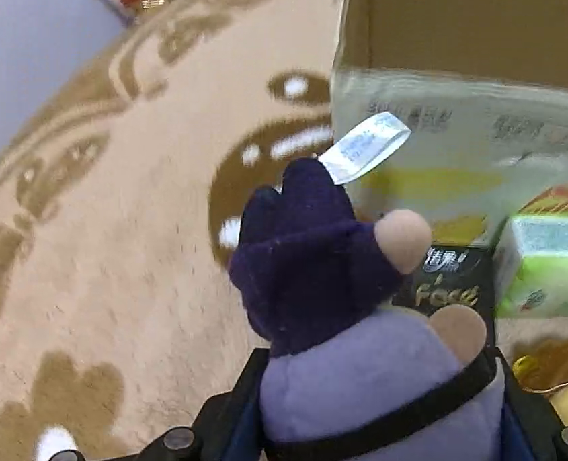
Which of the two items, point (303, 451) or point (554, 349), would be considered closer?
point (303, 451)

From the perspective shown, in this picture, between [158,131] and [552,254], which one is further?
[158,131]

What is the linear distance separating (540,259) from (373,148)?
0.09 meters

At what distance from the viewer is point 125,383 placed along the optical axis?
0.19 meters

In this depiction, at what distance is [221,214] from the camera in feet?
0.76

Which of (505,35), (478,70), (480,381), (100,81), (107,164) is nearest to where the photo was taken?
(480,381)

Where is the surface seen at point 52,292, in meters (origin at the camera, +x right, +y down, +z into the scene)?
(-0.150, 0.036, 0.234)

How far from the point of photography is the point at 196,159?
259mm

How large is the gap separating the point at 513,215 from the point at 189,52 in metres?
0.32

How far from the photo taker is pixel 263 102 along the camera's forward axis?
0.905ft

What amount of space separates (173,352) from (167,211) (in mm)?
85

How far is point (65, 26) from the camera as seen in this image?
935 mm

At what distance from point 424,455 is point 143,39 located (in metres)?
0.47

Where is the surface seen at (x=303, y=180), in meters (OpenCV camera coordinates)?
(0.005, -0.013, 0.105)

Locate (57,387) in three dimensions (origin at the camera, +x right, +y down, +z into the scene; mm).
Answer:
(-134, 84, 199)

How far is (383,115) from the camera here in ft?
0.34

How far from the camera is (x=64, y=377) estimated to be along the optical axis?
20.2 cm

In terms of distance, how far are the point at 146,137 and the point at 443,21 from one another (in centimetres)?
21.5

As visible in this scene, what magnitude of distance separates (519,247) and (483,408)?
0.08 metres

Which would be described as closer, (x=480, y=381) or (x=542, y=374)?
(x=480, y=381)

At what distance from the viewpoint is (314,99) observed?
0.27 m

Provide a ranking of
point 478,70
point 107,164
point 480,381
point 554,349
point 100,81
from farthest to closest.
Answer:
point 100,81 > point 107,164 > point 478,70 > point 554,349 > point 480,381

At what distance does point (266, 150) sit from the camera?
0.25 metres
